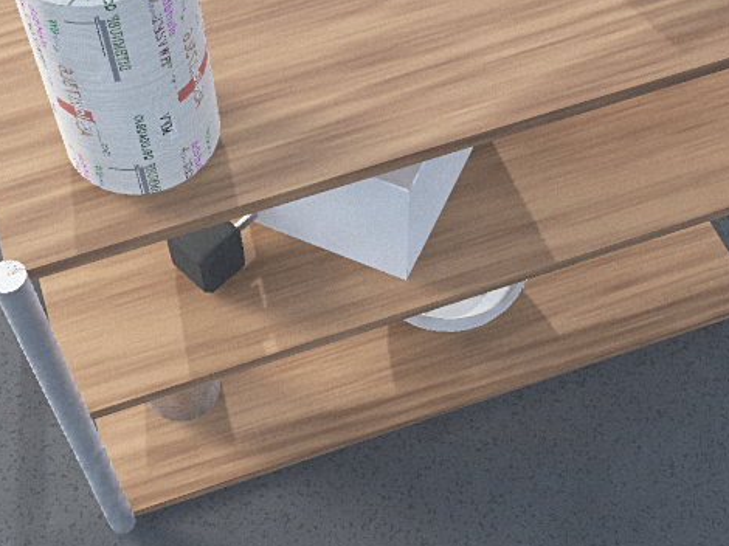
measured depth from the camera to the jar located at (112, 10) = 42.4 cm
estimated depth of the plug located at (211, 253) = 62.8 cm
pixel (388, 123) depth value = 54.1 cm
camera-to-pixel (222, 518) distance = 74.3 cm
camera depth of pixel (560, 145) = 69.9 cm
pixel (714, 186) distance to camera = 68.4 cm
